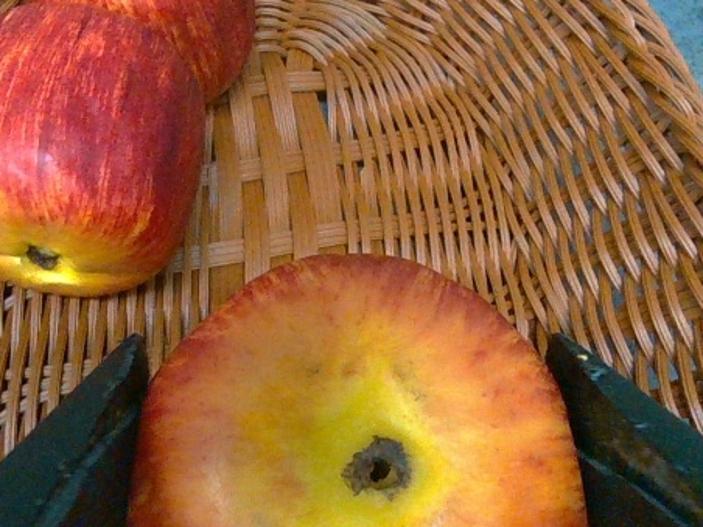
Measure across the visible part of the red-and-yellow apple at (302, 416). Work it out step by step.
Actual size: about 5.6 cm
Endpoints: (143, 416), (566, 416)
Size in the image = 566 - 143 = 423 px
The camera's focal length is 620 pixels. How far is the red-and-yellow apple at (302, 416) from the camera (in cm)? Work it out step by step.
Distance from the camera = focal length * actual size / size in the image = 620 * 5.6 / 423 = 8.2 cm
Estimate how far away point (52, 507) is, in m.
0.07
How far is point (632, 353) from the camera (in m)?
0.17
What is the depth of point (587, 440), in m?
0.08
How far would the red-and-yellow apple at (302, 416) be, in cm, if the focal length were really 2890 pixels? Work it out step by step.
Distance from the camera = focal length * actual size / size in the image = 2890 * 5.6 / 423 = 38.3 cm
